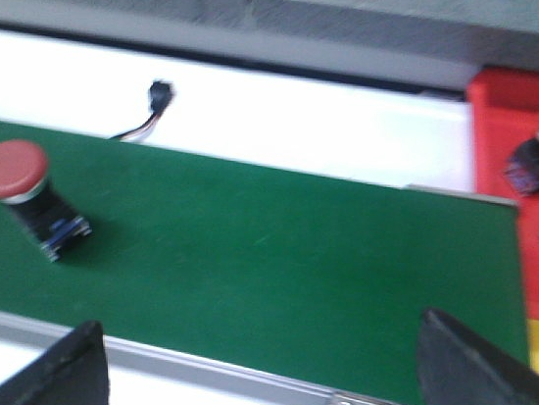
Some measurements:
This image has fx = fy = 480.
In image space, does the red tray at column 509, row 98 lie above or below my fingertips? In the photo, the red tray at column 509, row 98 is above the fingertips.
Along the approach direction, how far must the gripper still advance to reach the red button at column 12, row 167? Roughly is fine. Around 6 in forward.
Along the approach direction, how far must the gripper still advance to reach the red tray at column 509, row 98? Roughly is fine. Around 15 in forward.
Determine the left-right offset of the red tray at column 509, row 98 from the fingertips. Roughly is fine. Close to 9 in right.
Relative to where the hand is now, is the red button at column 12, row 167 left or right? That's left.
